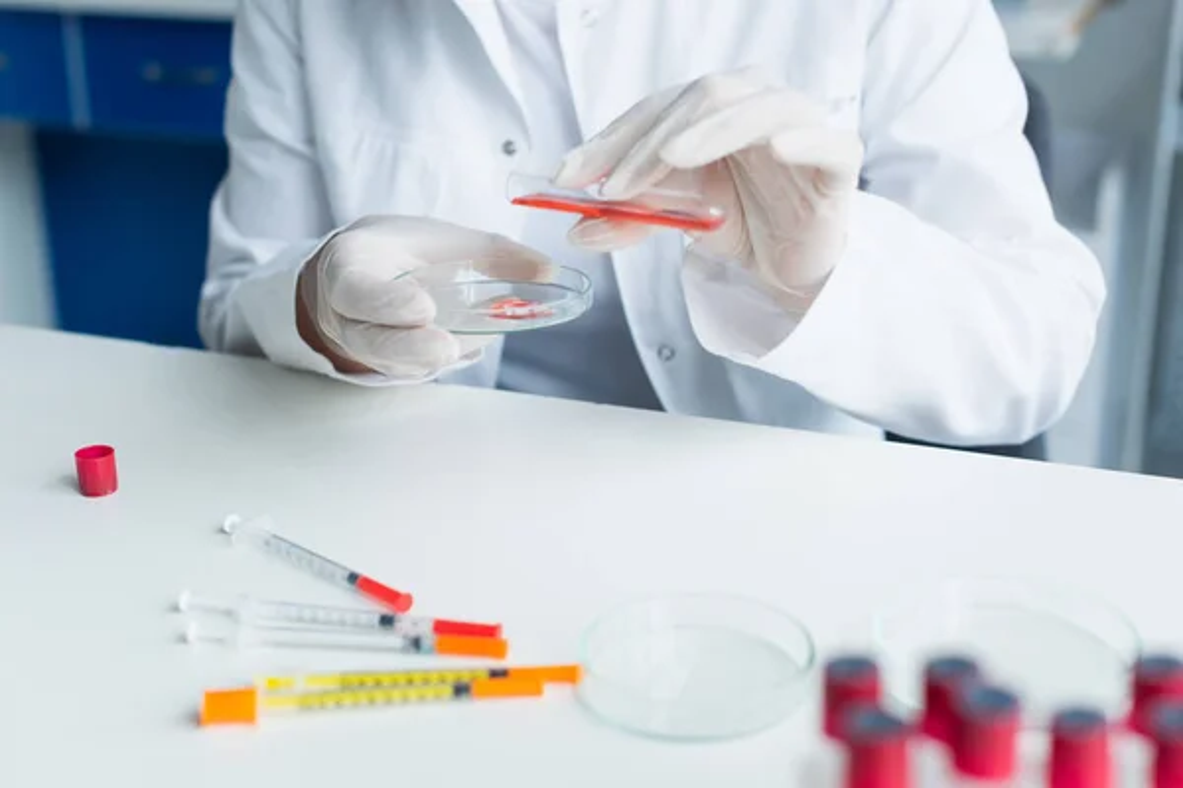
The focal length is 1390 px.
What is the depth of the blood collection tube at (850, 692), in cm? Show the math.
Opposite edges: (839, 656), (839, 738)
Real span ≈ 2.4 cm
Span in pixels = 738 - 656 = 82 px
Depth = focal length · real span / span in pixels = 1390 · 2.4 / 82 = 40.7 cm
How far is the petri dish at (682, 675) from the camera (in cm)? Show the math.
Opposite edges: (582, 656), (812, 666)
Real span ≈ 9.0 cm
Span in pixels = √((812 - 582)² + (666 - 656)²) = 230 px
Depth = focal length · real span / span in pixels = 1390 · 9.0 / 230 = 54.4 cm
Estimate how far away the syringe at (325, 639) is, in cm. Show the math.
Opposite edges: (182, 633), (508, 651)
Real span ≈ 13.4 cm
Span in pixels = √((508 - 182)² + (651 - 633)²) = 326 px
Depth = focal length · real span / span in pixels = 1390 · 13.4 / 326 = 57.1 cm
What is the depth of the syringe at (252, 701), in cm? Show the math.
Opposite edges: (200, 708), (543, 686)
Real span ≈ 13.1 cm
Span in pixels = √((543 - 200)² + (708 - 686)²) = 344 px
Depth = focal length · real span / span in pixels = 1390 · 13.1 / 344 = 52.9 cm
